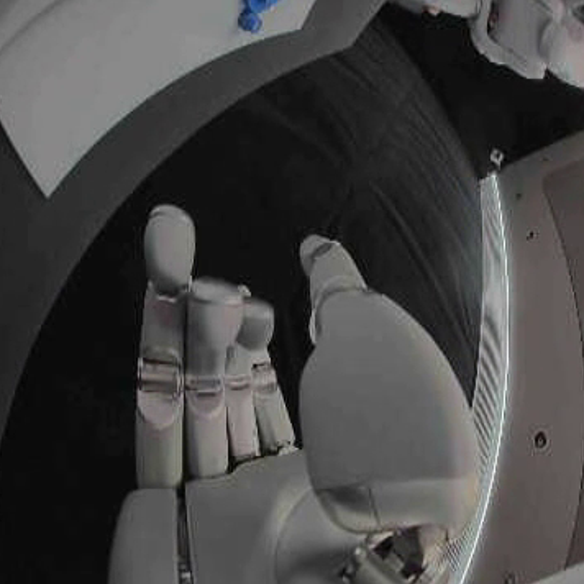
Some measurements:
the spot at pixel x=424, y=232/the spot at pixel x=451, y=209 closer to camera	spot at pixel x=424, y=232
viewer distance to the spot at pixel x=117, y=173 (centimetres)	19.2
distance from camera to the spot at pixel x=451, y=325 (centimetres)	101.9
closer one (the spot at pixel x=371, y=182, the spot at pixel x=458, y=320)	spot at pixel x=371, y=182
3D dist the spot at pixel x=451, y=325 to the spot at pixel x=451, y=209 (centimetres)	78.1
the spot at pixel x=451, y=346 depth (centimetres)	98.5
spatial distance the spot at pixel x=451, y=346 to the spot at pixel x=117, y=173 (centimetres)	136.4
